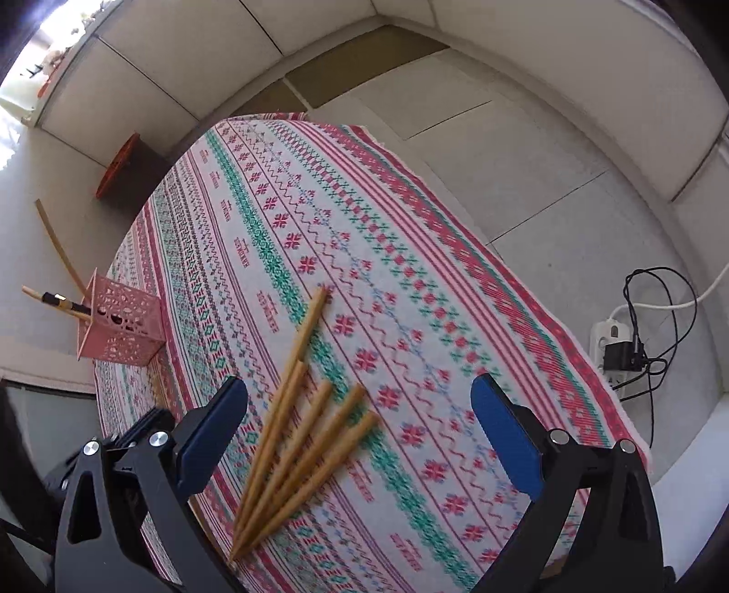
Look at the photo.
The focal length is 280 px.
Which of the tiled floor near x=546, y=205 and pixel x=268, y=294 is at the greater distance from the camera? The tiled floor near x=546, y=205.
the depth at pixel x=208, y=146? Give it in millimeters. The depth is 328 millimeters.
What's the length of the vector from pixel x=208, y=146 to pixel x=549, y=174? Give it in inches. Roughly 23 inches in a straight line.
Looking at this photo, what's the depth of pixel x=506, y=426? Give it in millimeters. 79 millimeters, roughly.
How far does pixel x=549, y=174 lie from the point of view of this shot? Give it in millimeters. I'd say 404 millimeters.
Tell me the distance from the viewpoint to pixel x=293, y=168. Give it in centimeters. Somewhere near 25 centimeters.
